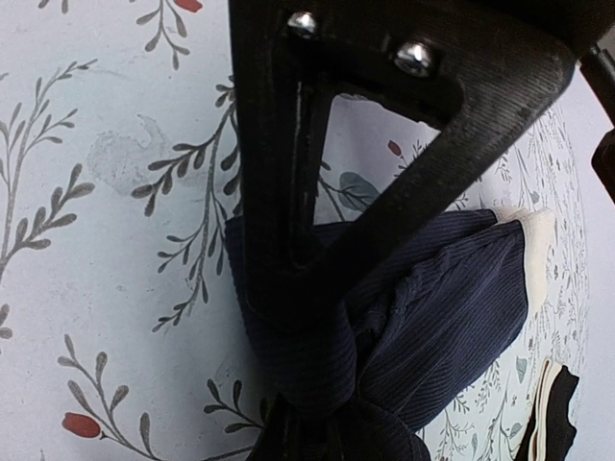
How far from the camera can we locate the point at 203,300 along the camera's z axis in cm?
8.5

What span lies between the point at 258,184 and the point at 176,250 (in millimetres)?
33

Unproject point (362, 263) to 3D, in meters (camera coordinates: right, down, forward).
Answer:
(0.010, 0.007, 0.061)

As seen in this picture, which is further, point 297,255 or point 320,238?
point 320,238

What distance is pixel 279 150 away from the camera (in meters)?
0.064

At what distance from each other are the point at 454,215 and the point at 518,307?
74 millimetres

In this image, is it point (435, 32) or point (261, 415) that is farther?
point (261, 415)

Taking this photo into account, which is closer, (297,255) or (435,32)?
(435,32)

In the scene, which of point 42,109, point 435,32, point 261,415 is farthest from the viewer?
point 261,415

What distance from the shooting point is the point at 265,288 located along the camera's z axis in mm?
72

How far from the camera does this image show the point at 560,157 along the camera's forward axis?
33.0cm

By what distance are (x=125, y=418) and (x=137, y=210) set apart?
56 mm

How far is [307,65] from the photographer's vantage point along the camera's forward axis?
0.216 feet

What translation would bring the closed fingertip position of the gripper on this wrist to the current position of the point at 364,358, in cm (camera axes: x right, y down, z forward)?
(1.6, -1.2, 0.2)

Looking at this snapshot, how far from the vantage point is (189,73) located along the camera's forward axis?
0.288 ft

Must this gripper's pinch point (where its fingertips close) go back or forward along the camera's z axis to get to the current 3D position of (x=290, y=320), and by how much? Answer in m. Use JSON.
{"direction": "back", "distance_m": 0.021}

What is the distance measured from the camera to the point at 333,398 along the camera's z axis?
0.072 meters

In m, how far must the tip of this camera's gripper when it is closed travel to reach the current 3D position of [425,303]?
0.053

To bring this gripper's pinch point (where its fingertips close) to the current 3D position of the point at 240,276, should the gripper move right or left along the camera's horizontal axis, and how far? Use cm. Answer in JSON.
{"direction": "left", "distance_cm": 2.0}

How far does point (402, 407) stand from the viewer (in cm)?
10.3

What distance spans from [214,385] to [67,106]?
8.8 cm

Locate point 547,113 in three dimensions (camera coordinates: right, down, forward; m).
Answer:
(0.301, -0.144, 0.321)

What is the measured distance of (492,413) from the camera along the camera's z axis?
173mm

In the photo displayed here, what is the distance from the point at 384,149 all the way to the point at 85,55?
11.5 centimetres

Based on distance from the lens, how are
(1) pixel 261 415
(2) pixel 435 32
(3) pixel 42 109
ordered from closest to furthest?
1. (2) pixel 435 32
2. (3) pixel 42 109
3. (1) pixel 261 415

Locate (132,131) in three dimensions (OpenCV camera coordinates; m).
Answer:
(-0.048, -0.026, 0.078)

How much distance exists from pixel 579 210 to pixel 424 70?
0.518 meters
